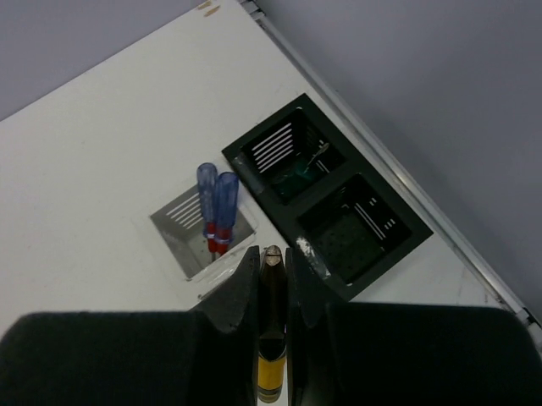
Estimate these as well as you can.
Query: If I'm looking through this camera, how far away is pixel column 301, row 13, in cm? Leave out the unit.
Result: 49.4
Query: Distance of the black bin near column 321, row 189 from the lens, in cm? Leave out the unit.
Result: 31.1
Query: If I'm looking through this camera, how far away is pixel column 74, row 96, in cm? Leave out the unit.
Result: 52.0
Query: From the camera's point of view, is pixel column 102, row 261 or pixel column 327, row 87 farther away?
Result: pixel column 327, row 87
